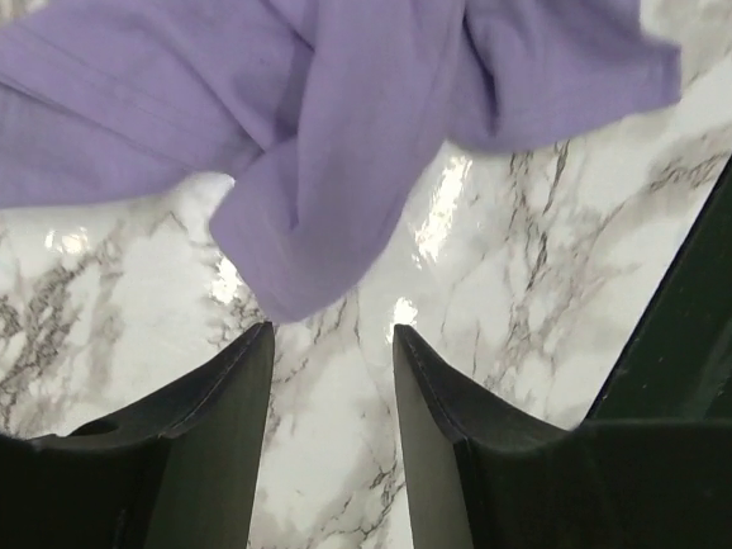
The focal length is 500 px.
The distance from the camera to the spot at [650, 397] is 11.4 inches.
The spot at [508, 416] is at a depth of 3.2 inches.
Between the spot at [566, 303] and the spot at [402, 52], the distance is 6.7 inches.
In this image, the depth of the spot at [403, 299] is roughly 10.2 inches.
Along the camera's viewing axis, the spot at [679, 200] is 9.8 inches out.
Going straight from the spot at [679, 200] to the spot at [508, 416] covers 8.8 inches.
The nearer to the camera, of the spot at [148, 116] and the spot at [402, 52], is the spot at [402, 52].
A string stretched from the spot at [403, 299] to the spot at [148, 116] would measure 5.7 inches.
